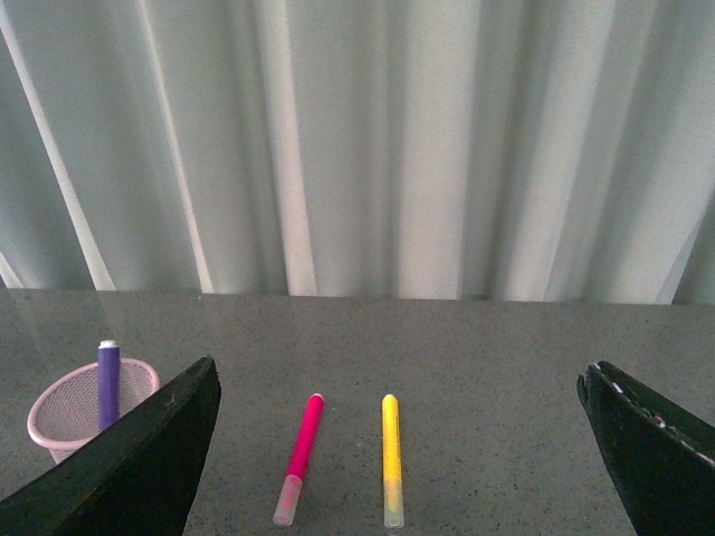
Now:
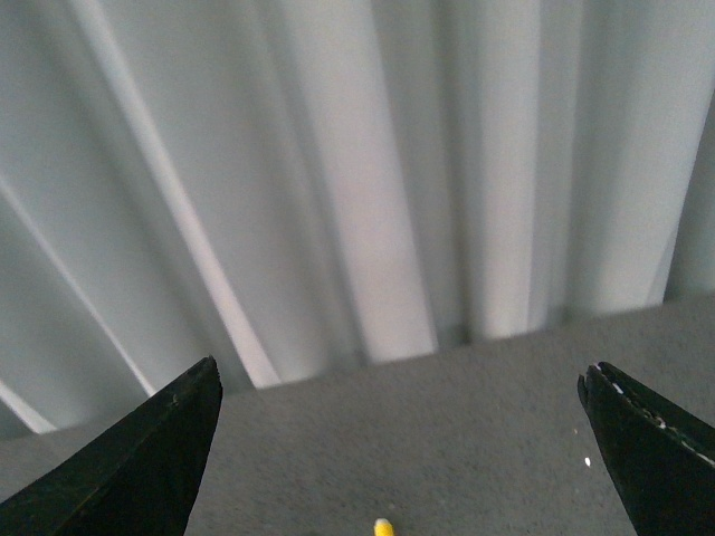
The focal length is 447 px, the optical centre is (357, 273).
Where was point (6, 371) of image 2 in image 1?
[96, 220]
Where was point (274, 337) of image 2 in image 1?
[324, 249]
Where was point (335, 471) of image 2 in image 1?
[354, 361]
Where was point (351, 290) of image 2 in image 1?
[400, 223]
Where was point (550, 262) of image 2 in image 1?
[577, 242]
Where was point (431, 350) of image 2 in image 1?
[455, 297]
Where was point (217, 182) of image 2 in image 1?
[321, 92]
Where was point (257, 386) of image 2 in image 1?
[294, 292]
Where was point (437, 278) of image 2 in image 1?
[476, 232]
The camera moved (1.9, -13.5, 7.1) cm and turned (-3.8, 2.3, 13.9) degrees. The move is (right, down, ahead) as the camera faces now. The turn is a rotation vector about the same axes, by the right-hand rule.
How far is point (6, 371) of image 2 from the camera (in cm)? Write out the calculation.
Same point in image 1: (96, 220)
Lens distortion: small
With the camera's turn undone = (96, 220) rotated by (3.8, -2.3, -13.9) degrees = (61, 257)
Parallax in y = 257 - 371 = -114 px
Pixels from centre = 257 - 273 = -16 px
Depth = (focal length × move down - pixels from centre × move ahead) / parallax = (447 × (-13.5) - (-16) × 7.1) / (-114) = (-6034.5 - (-113.6)) / (-114) = -5920.9 / (-114) = 51.9 cm
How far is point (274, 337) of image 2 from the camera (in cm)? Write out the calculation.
Same point in image 1: (324, 249)
Lens distortion: small
With the camera's turn undone = (324, 249) rotated by (3.8, -2.3, -13.9) degrees = (297, 230)
Parallax in y = 230 - 337 = -107 px
Pixels from centre = 230 - 273 = -43 px
Depth = (focal length × move down - pixels from centre × move ahead) / parallax = (447 × (-13.5) - (-43) × 7.1) / (-107) = (-6034.5 - (-305.3)) / (-107) = -5729.2 / (-107) = 53.5 cm
